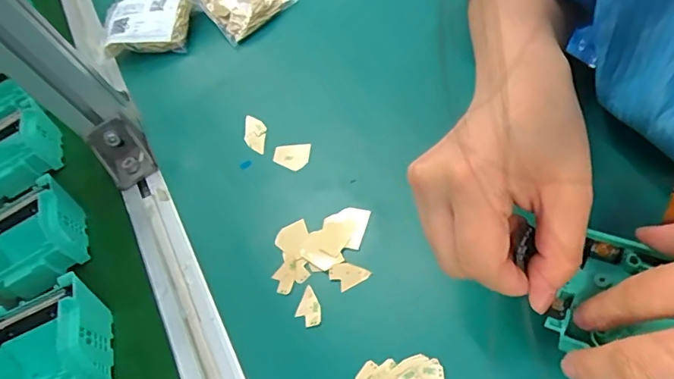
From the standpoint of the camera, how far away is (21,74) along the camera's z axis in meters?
0.362

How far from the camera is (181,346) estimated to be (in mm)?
315

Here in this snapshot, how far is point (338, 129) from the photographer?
372mm

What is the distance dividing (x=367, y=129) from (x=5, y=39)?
0.861 ft

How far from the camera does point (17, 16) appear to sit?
1.117 feet

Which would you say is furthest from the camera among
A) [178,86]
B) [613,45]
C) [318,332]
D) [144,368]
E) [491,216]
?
[178,86]

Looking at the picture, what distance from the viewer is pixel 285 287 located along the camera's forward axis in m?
0.317

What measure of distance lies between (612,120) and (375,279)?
163 millimetres

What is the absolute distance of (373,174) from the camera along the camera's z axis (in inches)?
13.42

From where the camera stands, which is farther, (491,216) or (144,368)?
(144,368)

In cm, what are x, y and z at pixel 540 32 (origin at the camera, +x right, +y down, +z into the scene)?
(10.2, -7.9, 24.7)

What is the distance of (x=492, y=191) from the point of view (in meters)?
0.189

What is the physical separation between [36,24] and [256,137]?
0.577 feet

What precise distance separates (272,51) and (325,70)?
2.78 inches

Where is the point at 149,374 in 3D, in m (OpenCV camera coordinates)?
(-0.125, 0.124, 0.327)

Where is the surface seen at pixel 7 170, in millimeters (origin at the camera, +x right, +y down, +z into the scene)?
(-293, -17, 436)

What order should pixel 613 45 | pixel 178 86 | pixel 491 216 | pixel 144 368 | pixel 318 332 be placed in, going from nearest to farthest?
pixel 491 216 < pixel 613 45 < pixel 318 332 < pixel 144 368 < pixel 178 86

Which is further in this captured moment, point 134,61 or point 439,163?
point 134,61

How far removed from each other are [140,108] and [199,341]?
24.3 centimetres

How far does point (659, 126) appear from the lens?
24.4cm

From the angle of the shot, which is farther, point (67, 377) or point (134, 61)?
point (134, 61)

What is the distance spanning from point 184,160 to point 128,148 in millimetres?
60

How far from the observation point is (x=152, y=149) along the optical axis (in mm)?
425
